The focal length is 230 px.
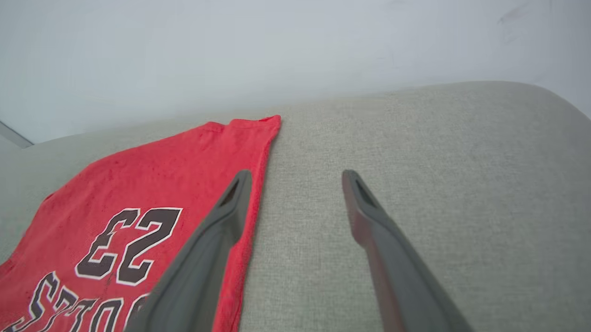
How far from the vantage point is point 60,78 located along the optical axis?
0.537m

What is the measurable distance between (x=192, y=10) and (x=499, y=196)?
0.531m

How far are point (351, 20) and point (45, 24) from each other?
24.91 inches

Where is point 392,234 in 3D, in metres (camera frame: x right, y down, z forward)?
(0.031, 0.022, 0.072)

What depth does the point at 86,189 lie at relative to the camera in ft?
1.007

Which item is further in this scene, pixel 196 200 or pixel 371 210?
pixel 196 200

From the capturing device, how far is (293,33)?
0.427 meters

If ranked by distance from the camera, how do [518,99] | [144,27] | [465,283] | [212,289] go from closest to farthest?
1. [212,289]
2. [465,283]
3. [518,99]
4. [144,27]

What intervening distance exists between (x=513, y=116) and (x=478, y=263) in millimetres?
201

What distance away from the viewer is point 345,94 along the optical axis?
0.517 m

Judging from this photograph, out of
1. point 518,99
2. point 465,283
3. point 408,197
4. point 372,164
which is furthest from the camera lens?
point 518,99

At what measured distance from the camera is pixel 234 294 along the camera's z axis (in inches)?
7.06

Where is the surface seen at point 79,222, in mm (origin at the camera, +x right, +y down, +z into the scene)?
(-269, 71, 272)

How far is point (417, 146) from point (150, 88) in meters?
0.595

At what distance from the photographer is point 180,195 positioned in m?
0.265

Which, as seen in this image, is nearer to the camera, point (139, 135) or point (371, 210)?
point (371, 210)

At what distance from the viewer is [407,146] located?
0.831ft

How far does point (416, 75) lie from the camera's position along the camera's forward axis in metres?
0.472

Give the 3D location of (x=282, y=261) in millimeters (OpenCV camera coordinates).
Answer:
(-11, 82, 196)

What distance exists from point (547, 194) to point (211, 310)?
0.923 feet

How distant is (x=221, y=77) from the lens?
0.509 metres

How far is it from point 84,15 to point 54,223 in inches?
16.27

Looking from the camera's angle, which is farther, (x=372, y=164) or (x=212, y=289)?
(x=372, y=164)
